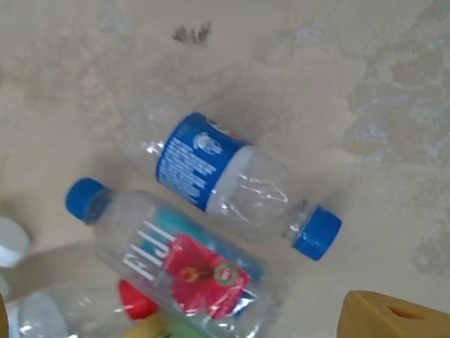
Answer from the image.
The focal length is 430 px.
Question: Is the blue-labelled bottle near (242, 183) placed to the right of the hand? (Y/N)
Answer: Y

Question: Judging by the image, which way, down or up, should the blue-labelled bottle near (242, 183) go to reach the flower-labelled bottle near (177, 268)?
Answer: down

